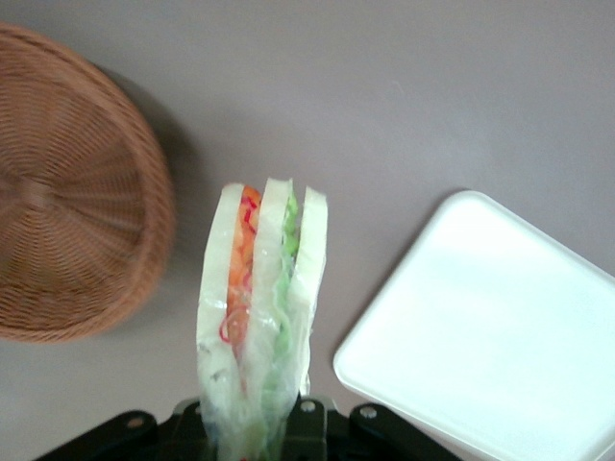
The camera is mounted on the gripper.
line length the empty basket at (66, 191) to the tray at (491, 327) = 48.5 cm.
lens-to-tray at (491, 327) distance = 43.4 cm.
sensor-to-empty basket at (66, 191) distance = 37.2 cm.
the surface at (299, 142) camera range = 37.4 cm.
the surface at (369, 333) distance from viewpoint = 43.3 cm.
